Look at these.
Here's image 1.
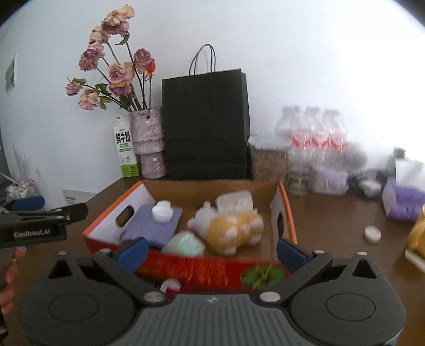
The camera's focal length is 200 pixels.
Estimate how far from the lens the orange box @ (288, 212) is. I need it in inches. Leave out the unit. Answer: 11.7
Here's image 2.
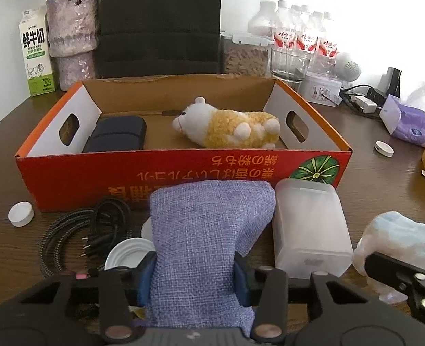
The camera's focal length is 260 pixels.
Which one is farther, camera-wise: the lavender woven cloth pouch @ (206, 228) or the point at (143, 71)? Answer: point at (143, 71)
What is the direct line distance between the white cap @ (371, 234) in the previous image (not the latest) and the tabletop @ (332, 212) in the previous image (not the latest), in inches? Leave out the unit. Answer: 4.6
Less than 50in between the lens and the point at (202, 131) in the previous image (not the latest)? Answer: yes
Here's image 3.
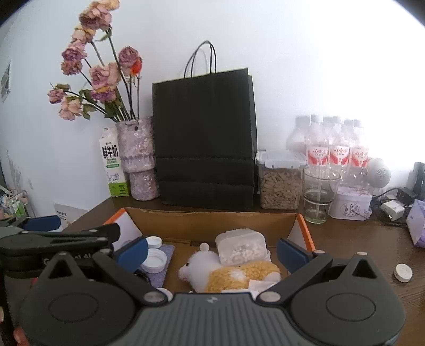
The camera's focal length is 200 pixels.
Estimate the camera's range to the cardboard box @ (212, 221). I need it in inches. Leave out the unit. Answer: 13.3
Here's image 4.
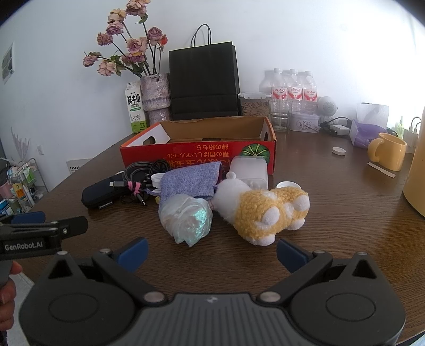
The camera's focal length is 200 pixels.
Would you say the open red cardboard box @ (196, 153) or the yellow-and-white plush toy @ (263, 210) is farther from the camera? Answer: open red cardboard box
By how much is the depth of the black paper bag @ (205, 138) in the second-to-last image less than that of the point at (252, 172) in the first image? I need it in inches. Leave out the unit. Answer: 4.8
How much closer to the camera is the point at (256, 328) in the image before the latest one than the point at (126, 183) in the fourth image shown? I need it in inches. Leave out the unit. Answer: 11.1
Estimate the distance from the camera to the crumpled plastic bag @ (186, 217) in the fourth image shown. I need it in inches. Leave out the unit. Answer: 8.5
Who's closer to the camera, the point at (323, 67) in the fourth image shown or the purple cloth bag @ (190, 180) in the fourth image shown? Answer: purple cloth bag @ (190, 180) in the fourth image shown
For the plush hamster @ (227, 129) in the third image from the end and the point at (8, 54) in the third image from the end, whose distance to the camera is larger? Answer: point at (8, 54) in the third image from the end
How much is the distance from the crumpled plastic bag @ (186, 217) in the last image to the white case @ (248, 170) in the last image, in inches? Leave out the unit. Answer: 5.7
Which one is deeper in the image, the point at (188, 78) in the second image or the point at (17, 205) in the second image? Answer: point at (188, 78) in the second image
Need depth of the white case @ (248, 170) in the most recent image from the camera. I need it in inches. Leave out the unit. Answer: 12.4
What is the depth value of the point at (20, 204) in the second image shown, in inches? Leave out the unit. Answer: 8.7
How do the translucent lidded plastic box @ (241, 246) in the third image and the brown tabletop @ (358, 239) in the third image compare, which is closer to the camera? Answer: translucent lidded plastic box
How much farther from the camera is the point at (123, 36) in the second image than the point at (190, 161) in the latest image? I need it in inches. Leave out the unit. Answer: 2.9
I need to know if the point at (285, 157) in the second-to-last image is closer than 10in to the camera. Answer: no
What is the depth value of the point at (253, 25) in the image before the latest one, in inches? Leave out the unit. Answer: 15.0
